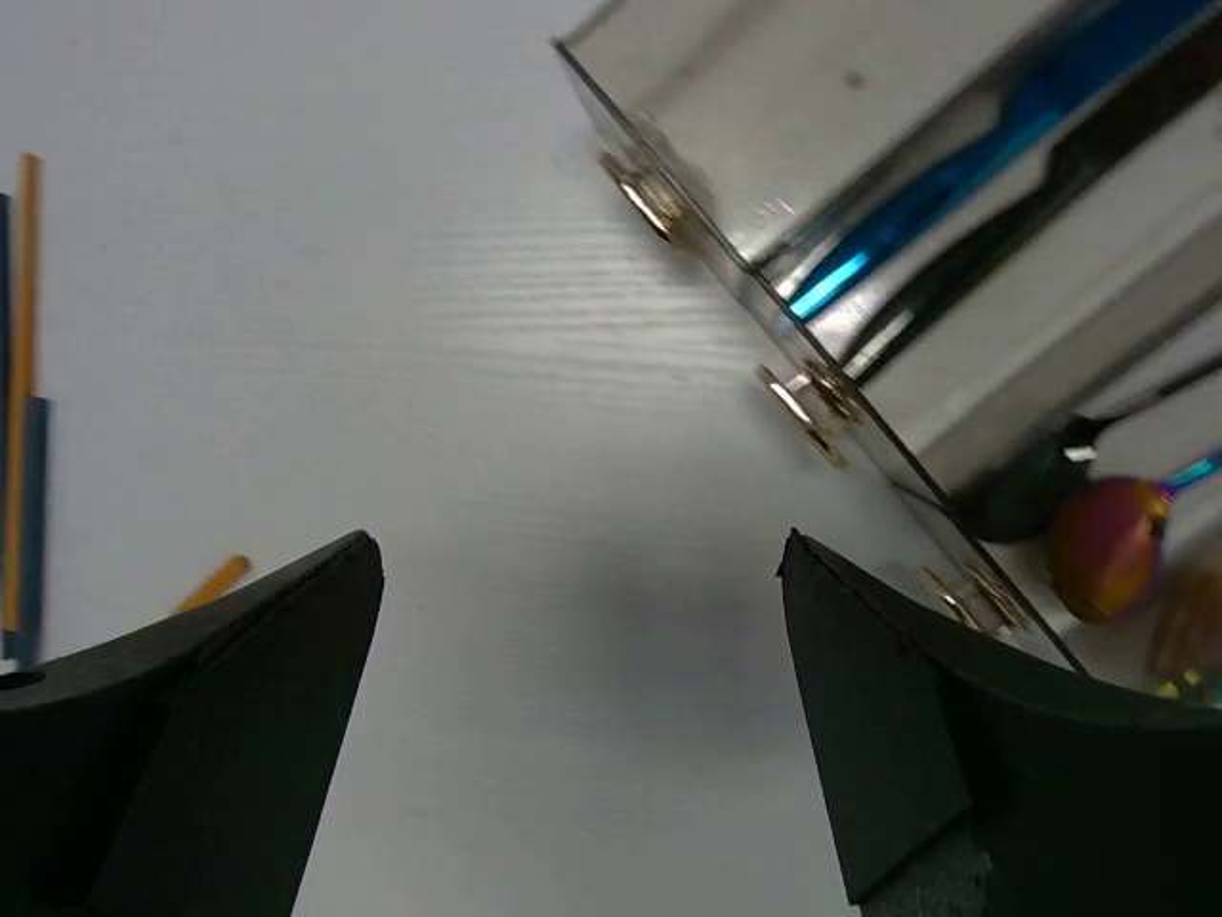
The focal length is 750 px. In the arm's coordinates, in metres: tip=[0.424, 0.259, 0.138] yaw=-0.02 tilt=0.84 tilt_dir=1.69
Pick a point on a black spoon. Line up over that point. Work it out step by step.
Black spoon: at (1012, 505)
Going straight down, the gripper lands at: (644, 498)
Error right in the picture: about 0.117 m
Error up in the picture: about 0.002 m
Picture right, in the arm's axes = (cos(yaw), sin(yaw)) = (cos(-0.02), sin(-0.02)) = (1.000, -0.020)
Picture up, in the arm's axes = (-sin(yaw), cos(yaw)) = (0.020, 1.000)
Move = error right * picture right + error up * picture up = 0.117 * (1.000, -0.020) + 0.002 * (0.020, 1.000) = (0.117, 0.000) m
Goal = tip + move = (0.424, 0.259) + (0.117, 0.000) = (0.541, 0.259) m
Length of the move = sqrt(0.117^2 + 0.000^2) = 0.117 m
Already lined up (within 0.02 m)? 0.117 >= 0.02, so no
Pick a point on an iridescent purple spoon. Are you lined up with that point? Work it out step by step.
Iridescent purple spoon: at (1104, 539)
Going straight down, the gripper lands at: (644, 498)
Error right in the picture: about 0.142 m
Error up in the picture: about -0.007 m
Picture right, in the arm's axes = (cos(yaw), sin(yaw)) = (cos(-0.02), sin(-0.02)) = (1.000, -0.020)
Picture up, in the arm's axes = (-sin(yaw), cos(yaw)) = (0.020, 1.000)
Move = error right * picture right + error up * picture up = 0.142 * (1.000, -0.020) + (-0.007) * (0.020, 1.000) = (0.142, -0.010) m
Goal = tip + move = (0.424, 0.259) + (0.142, -0.010) = (0.566, 0.249) m
Length of the move = sqrt(0.142^2 + (-0.010)^2) = 0.142 m
Lined up (within 0.02 m)? 0.142 >= 0.02, so no
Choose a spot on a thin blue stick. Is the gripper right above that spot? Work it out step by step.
Thin blue stick: at (35, 409)
Going straight down, the gripper lands at: (644, 498)
Error right in the picture: about -0.242 m
Error up in the picture: about 0.031 m
Picture right, in the arm's axes = (cos(yaw), sin(yaw)) = (cos(-0.02), sin(-0.02)) = (1.000, -0.020)
Picture up, in the arm's axes = (-sin(yaw), cos(yaw)) = (0.020, 1.000)
Move = error right * picture right + error up * picture up = -0.242 * (1.000, -0.020) + 0.031 * (0.020, 1.000) = (-0.241, 0.036) m
Goal = tip + move = (0.424, 0.259) + (-0.241, 0.036) = (0.183, 0.295) m
Length of the move = sqrt((-0.241)^2 + 0.036^2) = 0.244 m
Lined up (within 0.02 m)? 0.244 >= 0.02, so no
